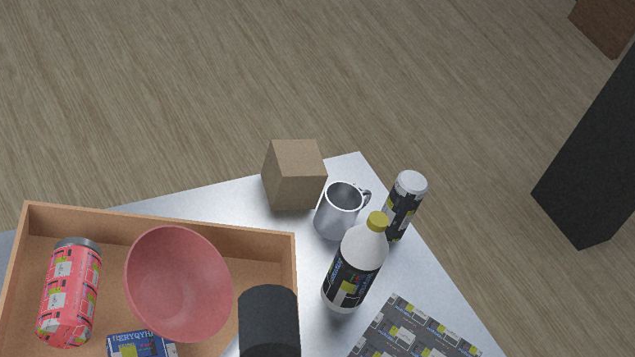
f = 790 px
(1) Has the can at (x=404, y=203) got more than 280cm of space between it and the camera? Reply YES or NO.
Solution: NO
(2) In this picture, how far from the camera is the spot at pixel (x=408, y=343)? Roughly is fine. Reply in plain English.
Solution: I'd estimate 119cm.
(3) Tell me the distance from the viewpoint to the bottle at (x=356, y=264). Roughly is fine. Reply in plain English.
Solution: That's 115cm.
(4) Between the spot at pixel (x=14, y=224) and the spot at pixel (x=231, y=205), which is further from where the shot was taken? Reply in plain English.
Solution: My answer is the spot at pixel (x=14, y=224).
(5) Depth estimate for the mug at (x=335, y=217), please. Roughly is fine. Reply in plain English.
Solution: 129cm from the camera.
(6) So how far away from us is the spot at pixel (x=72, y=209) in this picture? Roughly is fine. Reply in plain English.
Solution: Maybe 114cm.
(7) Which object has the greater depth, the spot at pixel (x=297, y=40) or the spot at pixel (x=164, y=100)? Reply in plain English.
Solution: That's the spot at pixel (x=297, y=40).
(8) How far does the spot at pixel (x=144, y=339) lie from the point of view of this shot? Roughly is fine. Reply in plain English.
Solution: Around 108cm.
